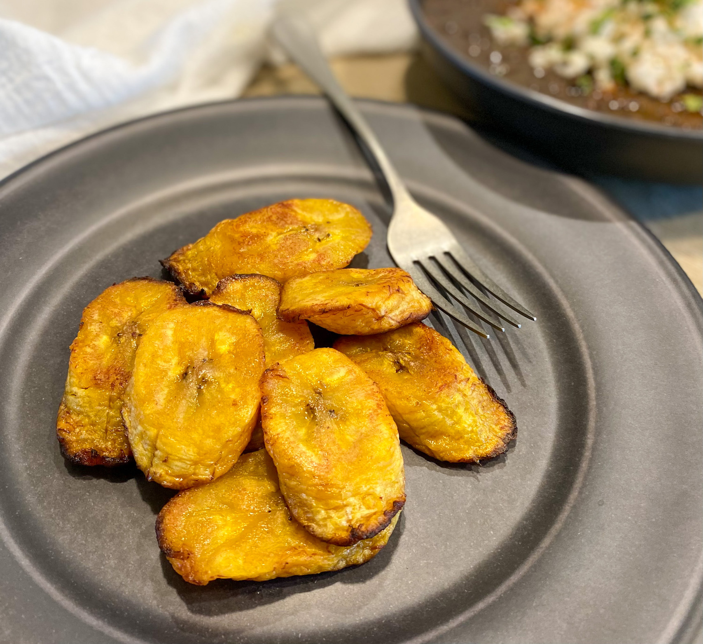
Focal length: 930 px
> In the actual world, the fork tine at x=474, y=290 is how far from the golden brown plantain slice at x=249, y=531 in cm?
11.3
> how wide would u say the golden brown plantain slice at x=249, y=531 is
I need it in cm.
3.6
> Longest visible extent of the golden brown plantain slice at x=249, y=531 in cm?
6.2
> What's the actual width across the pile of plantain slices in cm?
13.1
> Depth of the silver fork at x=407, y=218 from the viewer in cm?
34.2
